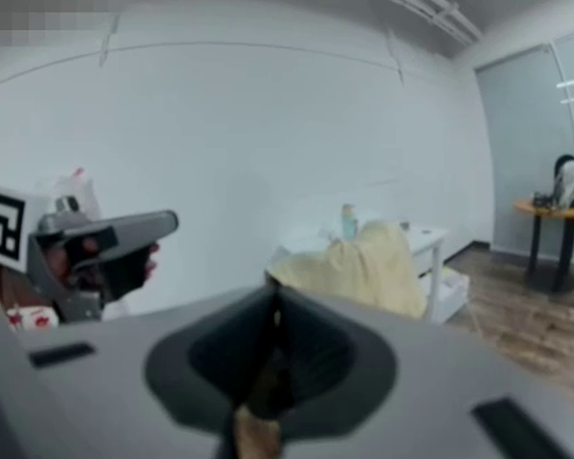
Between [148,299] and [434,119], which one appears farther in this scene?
[434,119]

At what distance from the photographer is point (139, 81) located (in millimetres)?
872

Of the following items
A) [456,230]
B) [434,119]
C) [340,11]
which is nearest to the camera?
[340,11]

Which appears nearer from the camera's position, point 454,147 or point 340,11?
point 340,11

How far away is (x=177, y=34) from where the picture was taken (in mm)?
869

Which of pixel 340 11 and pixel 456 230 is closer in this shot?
pixel 340 11

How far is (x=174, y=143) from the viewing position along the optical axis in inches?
41.07

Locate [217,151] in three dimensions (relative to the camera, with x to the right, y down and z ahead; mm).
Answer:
(-427, -465, 1140)

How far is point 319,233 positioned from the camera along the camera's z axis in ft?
4.849

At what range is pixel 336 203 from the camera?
149.0cm

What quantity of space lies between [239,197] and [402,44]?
2.392 m

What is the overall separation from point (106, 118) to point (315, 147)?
140.1 centimetres

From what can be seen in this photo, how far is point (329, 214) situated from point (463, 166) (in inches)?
84.59

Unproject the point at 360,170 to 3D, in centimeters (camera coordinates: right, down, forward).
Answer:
(58.8, -44.6, 152.3)

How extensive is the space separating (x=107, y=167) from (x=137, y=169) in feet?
0.646

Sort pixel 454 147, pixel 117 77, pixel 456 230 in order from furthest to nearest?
pixel 456 230
pixel 454 147
pixel 117 77

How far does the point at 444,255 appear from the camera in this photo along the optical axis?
217.3 centimetres

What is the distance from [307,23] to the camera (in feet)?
3.779

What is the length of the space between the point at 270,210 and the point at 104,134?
3.789ft

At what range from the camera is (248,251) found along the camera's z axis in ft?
4.372

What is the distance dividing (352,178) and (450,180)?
4.866ft

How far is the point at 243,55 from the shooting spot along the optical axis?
105.4cm

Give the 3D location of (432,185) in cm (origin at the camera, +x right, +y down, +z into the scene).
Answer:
(152.7, -39.5, 188.7)
